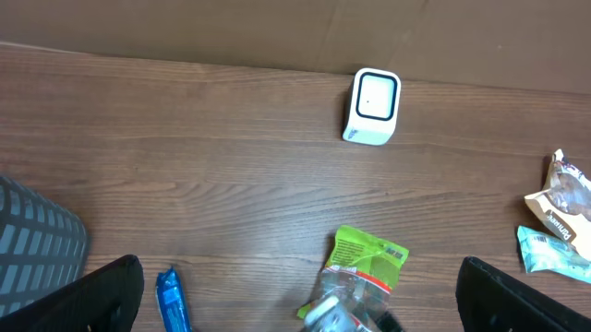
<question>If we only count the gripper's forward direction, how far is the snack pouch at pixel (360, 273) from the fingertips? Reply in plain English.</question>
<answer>Looking down the gripper's axis, the fingertips are behind the snack pouch at pixel (360, 273) by 30.2 centimetres.</answer>
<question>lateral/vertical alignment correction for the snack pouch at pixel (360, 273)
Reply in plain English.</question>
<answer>Centering the claw on the snack pouch at pixel (360, 273) means moving it 10.5 centimetres right and 30.9 centimetres down.</answer>
